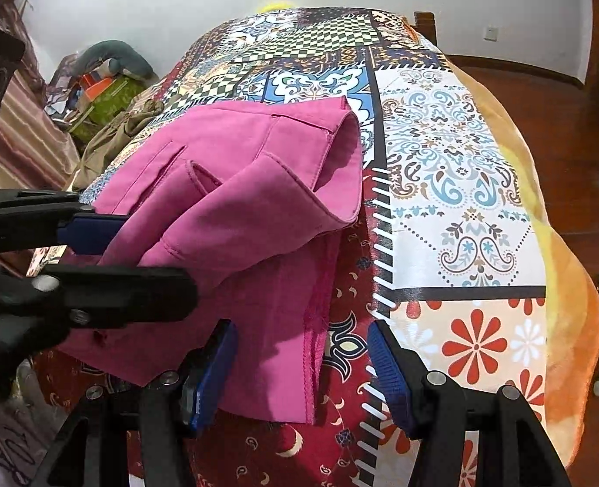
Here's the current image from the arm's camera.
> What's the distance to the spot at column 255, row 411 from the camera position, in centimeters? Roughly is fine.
about 10 centimeters
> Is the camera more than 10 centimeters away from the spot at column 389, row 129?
yes
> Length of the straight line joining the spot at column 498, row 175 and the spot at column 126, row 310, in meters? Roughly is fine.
about 0.22 meters
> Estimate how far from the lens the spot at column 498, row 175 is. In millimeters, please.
about 145 millimeters
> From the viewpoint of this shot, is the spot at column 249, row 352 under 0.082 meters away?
no
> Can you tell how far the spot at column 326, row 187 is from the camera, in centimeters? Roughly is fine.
about 16 centimeters
